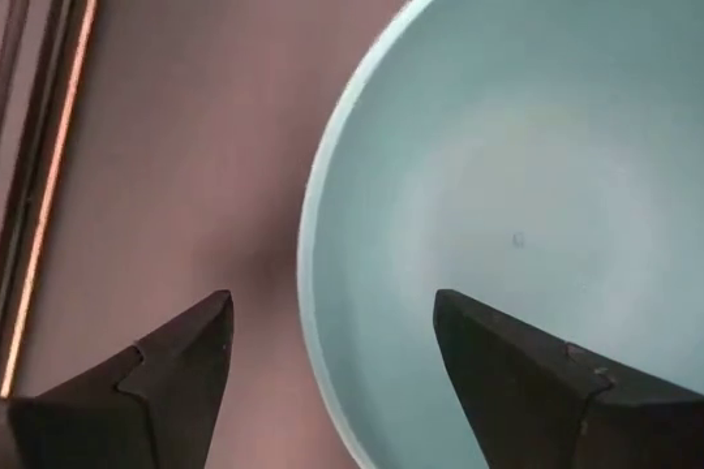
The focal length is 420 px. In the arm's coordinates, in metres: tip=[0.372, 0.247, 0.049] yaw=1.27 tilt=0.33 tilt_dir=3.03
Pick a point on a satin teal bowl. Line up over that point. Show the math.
Satin teal bowl: pixel (511, 184)
Spot straight below the gripper: (338, 312)
Gap right in the image: about 0.060 m
Gap up in the image: about 0.036 m
Image right, in the arm's axes = (cos(yaw), sin(yaw)) = (cos(1.27), sin(1.27)) = (0.296, 0.955)
Image up, in the arm's axes = (-sin(yaw), cos(yaw)) = (-0.955, 0.296)
Move = gap right * image right + gap up * image up = 0.060 * (0.296, 0.955) + 0.036 * (-0.955, 0.296) = (-0.017, 0.068) m
Target = tip + move = (0.372, 0.247) + (-0.017, 0.068) = (0.355, 0.315) m
Distance to move = sqrt((-0.017)^2 + 0.068^2) = 0.070 m
Lined up before moving (within 0.02 m)? 0.070 >= 0.02, so no
